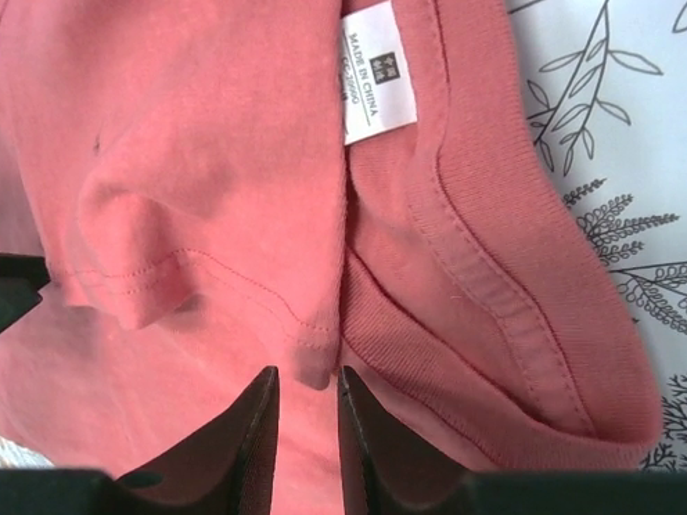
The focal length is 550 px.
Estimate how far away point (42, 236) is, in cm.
25.1
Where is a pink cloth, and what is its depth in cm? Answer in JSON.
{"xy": [135, 128], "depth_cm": 15.9}
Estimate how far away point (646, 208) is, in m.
0.098
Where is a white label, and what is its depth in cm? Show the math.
Location: (377, 93)
Opposite edges: (356, 12), (382, 131)
Size in the image = sqrt((382 - 356)^2 + (131 - 12)^2) = 122 px
Real size ≈ 2.5 cm
Depth = focal length * real size / size in the image = 550 * 2.5 / 122 = 11.3 cm
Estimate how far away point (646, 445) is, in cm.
10.4
